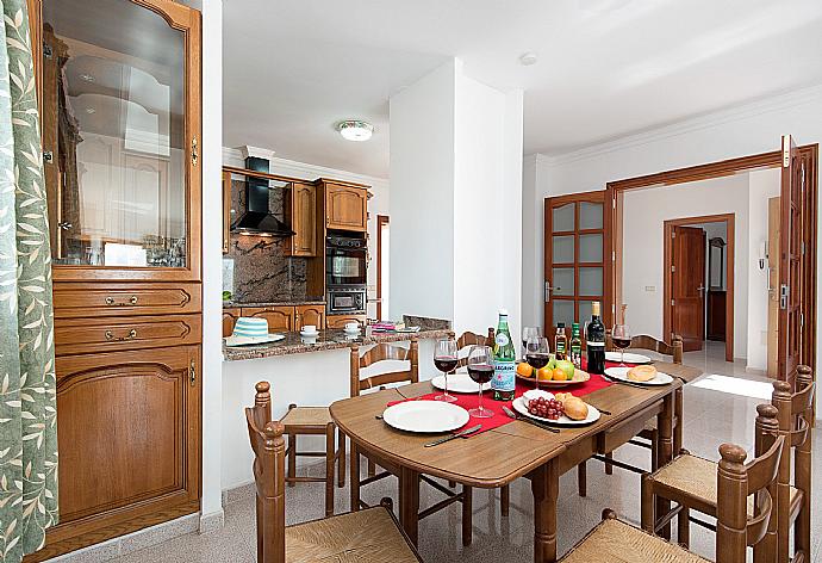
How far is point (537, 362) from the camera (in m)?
1.732
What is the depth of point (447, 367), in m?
1.574
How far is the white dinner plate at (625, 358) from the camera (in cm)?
235.4
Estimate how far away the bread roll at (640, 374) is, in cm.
189.3
